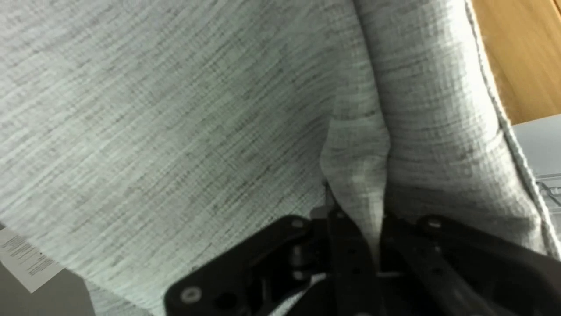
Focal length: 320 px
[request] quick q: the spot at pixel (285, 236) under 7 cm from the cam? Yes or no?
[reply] no
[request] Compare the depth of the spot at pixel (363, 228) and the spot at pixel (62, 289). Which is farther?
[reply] the spot at pixel (62, 289)
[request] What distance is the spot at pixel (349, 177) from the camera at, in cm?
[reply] 13.1 cm
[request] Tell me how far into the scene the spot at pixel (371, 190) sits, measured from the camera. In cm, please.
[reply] 12.7 cm
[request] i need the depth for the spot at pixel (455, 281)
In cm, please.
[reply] 8.3 cm
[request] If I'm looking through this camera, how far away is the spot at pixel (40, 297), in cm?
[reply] 139.5 cm
